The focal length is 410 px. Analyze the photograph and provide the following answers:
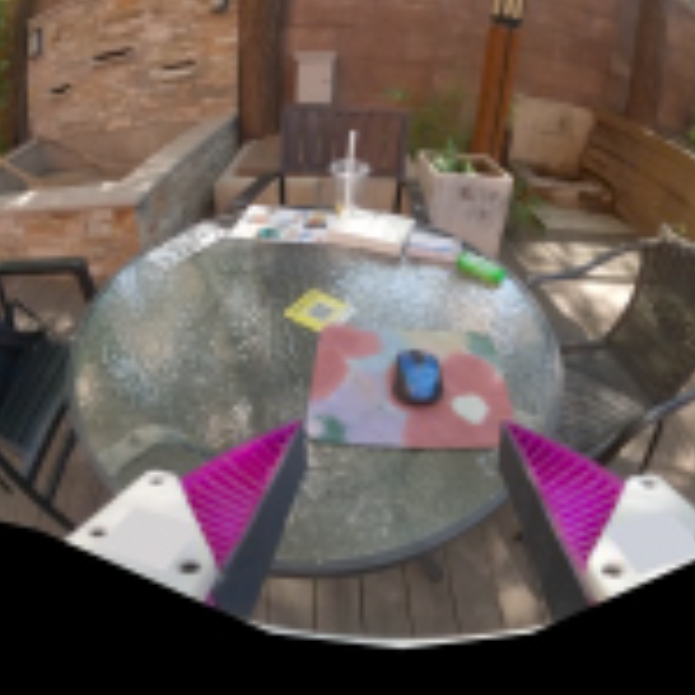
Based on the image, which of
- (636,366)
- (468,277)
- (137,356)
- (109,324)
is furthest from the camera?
(636,366)

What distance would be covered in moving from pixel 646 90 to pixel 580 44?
856 millimetres

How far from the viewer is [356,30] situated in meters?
2.672

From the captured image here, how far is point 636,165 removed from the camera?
7.895ft

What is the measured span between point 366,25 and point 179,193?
217.2 centimetres

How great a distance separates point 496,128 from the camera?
210.7cm

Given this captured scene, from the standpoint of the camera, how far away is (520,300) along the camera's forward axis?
0.666 m

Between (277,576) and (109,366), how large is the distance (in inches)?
14.77

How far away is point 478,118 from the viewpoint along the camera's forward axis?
2.135m

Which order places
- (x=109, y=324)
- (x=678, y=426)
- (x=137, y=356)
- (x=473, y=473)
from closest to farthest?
(x=473, y=473) < (x=137, y=356) < (x=109, y=324) < (x=678, y=426)

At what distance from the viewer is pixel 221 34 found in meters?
2.477

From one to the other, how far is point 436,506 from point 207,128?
9.924 ft

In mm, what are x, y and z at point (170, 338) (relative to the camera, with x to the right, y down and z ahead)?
(-270, -5, 581)

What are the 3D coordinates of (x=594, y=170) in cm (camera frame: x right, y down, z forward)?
(227.8, -158.6, 301.5)

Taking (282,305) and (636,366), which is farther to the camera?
(636,366)

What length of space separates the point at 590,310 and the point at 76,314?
2.653 metres

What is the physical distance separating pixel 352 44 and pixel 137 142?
2.169m

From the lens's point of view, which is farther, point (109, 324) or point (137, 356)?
point (109, 324)

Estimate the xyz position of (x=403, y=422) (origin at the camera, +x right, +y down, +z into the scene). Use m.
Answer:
(0.065, 0.091, 0.483)

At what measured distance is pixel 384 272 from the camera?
2.369 feet

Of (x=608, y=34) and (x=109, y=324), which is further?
(x=608, y=34)

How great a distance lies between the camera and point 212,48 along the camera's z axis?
2.560m

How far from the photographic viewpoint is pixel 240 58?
2596 millimetres
